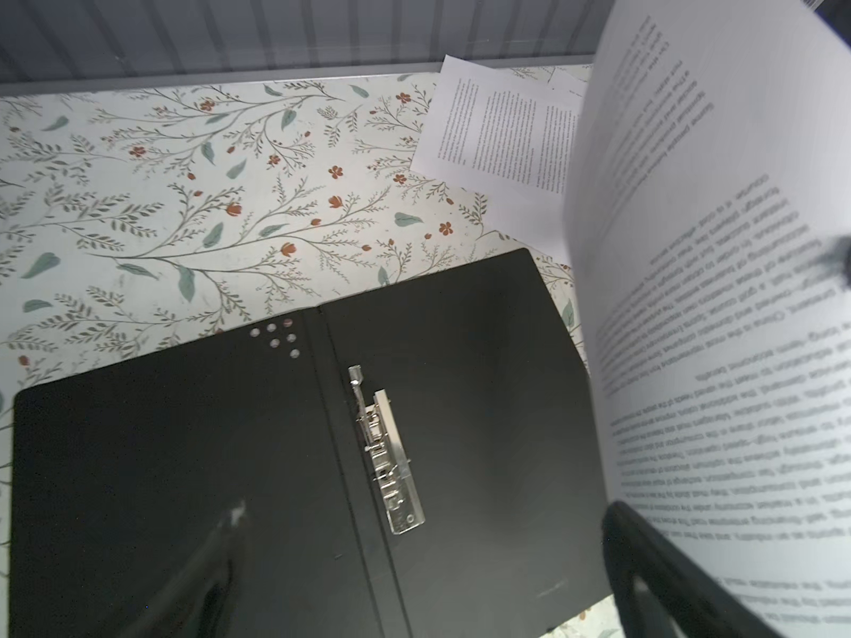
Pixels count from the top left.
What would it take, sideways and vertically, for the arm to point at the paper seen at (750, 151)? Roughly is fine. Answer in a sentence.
Adjust 12cm to the right and 8cm up.

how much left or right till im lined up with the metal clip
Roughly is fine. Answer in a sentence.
It's 3cm to the left.

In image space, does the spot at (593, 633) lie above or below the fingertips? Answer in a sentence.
The spot at (593, 633) appears below the fingertips in the picture.

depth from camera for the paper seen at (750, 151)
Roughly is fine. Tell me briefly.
Roughly 13cm from the viewpoint.

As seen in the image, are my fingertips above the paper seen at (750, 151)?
No.

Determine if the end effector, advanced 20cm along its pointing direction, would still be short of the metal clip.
No.

